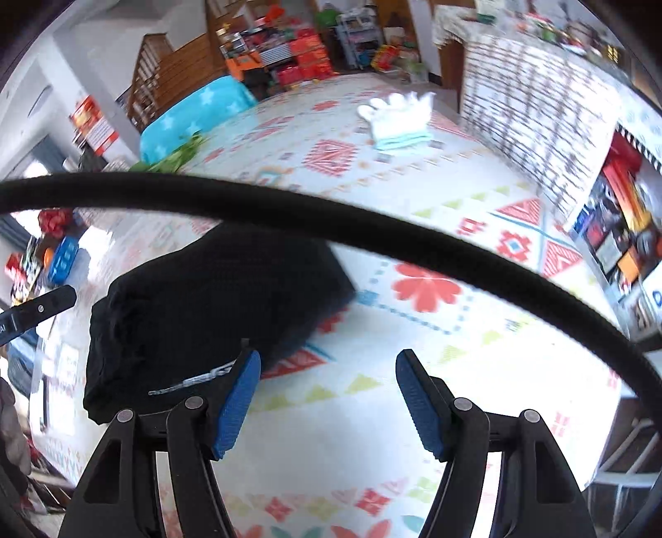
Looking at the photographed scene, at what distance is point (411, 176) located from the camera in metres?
0.253

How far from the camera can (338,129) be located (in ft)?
1.153

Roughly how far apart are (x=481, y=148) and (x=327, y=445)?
1.190 ft

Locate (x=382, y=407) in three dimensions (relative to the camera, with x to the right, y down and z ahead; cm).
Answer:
(3.8, 8.3, 15.6)

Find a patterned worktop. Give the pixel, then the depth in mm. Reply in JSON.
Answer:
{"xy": [455, 379], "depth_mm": 149}

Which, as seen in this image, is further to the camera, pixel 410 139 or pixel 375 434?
pixel 410 139

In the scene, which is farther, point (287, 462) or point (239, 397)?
point (287, 462)

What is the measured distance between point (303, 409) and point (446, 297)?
0.450ft

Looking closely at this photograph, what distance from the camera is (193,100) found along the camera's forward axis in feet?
1.974

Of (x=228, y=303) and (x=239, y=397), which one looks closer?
(x=239, y=397)

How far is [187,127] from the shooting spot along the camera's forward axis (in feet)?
2.169

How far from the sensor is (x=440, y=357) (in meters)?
0.160

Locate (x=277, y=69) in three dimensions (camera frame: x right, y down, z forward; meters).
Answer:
(-0.533, -2.342, 1.991)

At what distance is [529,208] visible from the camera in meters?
0.192

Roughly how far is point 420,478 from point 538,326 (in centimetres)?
14.0

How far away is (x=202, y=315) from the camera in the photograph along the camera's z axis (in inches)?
8.70

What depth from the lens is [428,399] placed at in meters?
0.077

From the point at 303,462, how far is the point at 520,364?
172mm
